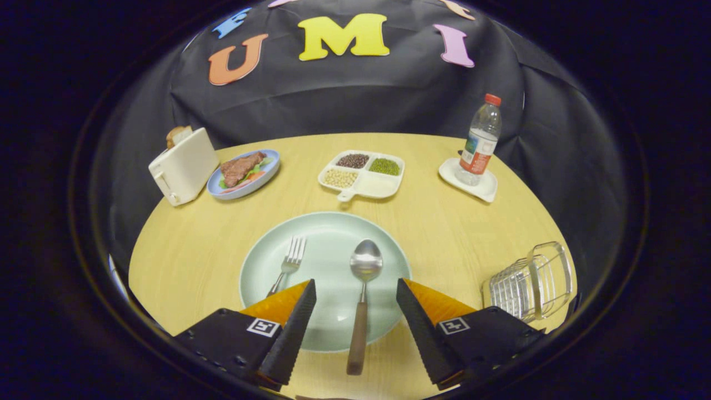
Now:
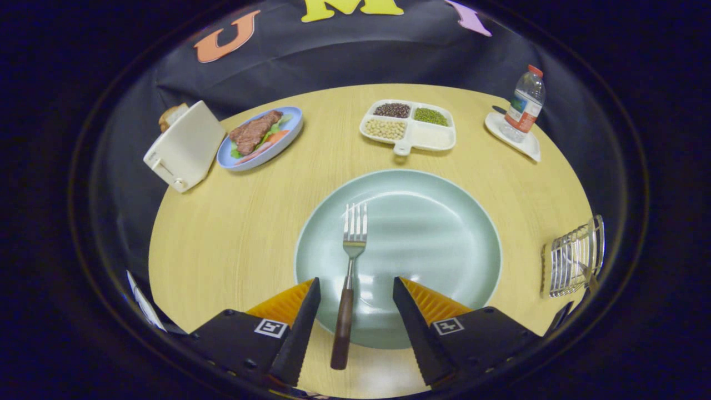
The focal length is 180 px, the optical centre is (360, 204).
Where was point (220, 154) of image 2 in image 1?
[210, 181]
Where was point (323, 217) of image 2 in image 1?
[271, 243]
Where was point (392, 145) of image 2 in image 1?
[339, 193]
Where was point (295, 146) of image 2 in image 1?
[268, 187]
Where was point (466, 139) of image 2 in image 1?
[414, 186]
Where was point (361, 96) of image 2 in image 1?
[334, 145]
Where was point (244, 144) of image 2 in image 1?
[230, 178]
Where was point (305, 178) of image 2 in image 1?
[268, 213]
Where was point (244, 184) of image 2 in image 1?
[223, 211]
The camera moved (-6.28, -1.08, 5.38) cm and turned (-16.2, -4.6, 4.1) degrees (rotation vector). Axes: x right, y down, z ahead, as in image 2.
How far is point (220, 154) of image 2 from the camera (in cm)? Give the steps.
Same point in image 1: (210, 181)
Lens distortion: too large to triangulate
Depth by eye ≈ 26.1 cm
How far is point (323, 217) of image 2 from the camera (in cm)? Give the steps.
Same point in image 1: (271, 243)
Lens distortion: too large to triangulate
Depth by eye ≈ 18.4 cm
